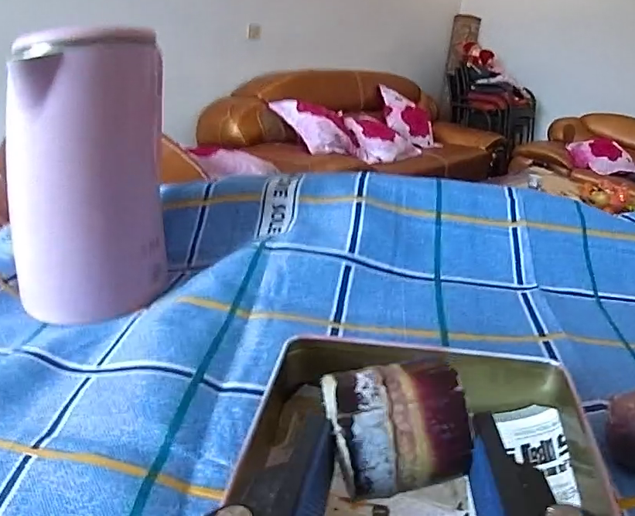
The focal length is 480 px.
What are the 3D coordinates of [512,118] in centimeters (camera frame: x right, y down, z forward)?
(160.2, -122.2, 365.7)

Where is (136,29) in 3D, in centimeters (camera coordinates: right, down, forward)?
(-13.7, -16.7, 29.9)

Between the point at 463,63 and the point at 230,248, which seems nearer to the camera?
the point at 230,248

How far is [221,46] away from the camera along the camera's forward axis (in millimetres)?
2464

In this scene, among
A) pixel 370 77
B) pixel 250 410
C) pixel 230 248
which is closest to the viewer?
pixel 250 410

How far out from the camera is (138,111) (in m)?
0.326

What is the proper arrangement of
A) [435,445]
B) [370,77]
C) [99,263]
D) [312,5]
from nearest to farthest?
[435,445] → [99,263] → [312,5] → [370,77]

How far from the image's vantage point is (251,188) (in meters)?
0.470

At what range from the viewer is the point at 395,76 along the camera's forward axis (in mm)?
3369

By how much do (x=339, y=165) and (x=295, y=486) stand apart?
210.6 centimetres

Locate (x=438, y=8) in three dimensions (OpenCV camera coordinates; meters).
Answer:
(1.012, -2.335, 3.834)

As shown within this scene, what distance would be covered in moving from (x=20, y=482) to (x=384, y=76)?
343.9cm

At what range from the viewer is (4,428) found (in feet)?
0.730

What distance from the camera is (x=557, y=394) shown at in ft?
0.712

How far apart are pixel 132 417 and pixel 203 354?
2.69 inches

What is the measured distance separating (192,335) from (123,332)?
6.2cm

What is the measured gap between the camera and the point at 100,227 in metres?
0.323

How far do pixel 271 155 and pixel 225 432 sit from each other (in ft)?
6.619

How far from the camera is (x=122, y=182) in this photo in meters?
0.328

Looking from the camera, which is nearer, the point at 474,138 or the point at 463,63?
the point at 474,138

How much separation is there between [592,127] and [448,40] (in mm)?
1639

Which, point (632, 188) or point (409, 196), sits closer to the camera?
point (409, 196)

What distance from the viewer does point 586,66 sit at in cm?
349.4
